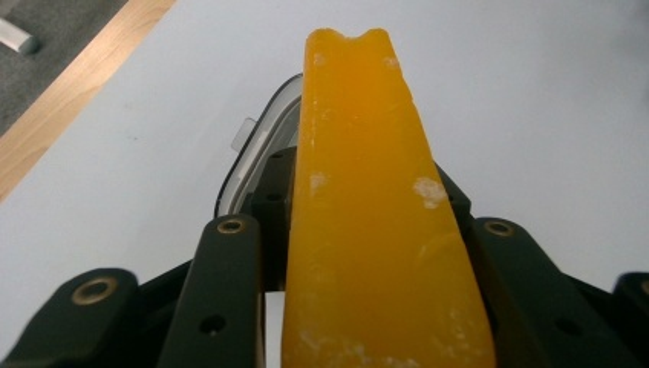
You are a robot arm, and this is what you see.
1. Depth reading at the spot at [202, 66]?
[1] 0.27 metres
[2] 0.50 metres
[1] 0.27 metres
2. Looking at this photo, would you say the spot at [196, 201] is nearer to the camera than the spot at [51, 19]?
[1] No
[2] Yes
[2] Yes
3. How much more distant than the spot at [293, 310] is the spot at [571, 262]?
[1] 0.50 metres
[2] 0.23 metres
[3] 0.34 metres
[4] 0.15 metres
[4] 0.15 metres
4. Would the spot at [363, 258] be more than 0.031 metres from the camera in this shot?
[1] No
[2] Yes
[2] Yes
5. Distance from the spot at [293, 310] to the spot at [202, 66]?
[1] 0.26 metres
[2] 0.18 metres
[1] 0.26 metres
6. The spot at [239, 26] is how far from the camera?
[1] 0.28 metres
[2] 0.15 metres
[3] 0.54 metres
[1] 0.28 metres
